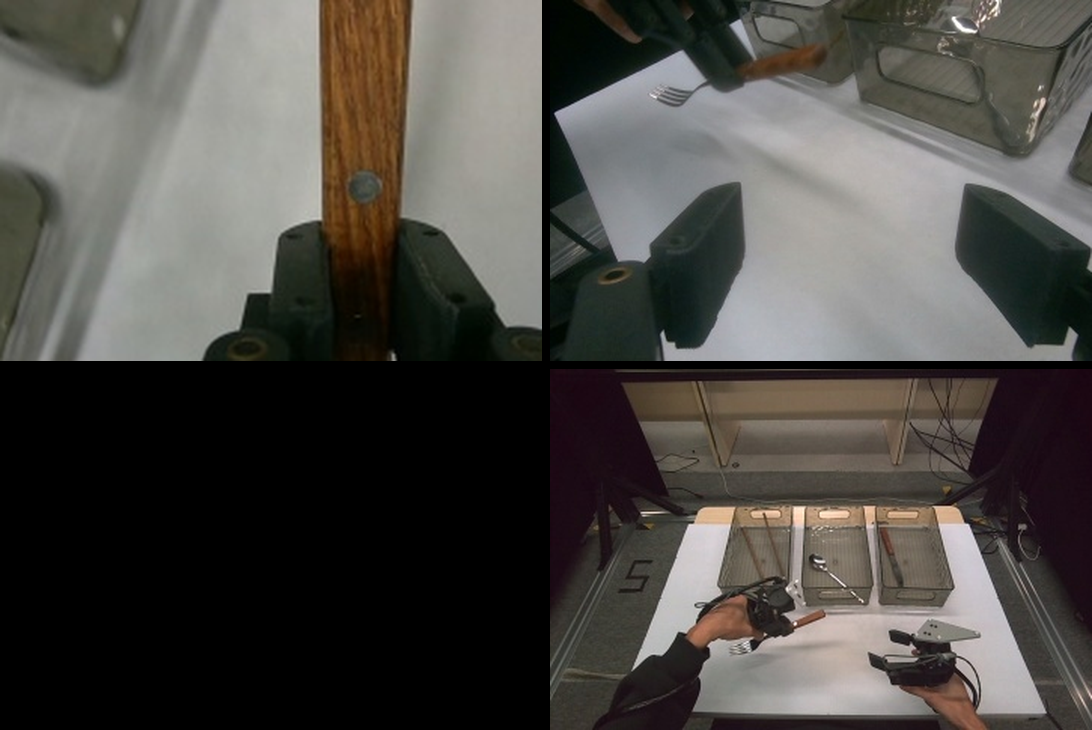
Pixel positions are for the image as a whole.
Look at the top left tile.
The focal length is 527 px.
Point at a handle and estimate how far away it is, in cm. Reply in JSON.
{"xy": [363, 107], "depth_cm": 7.8}
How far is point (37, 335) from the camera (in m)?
0.171
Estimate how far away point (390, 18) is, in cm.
7.4
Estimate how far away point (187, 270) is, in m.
0.170
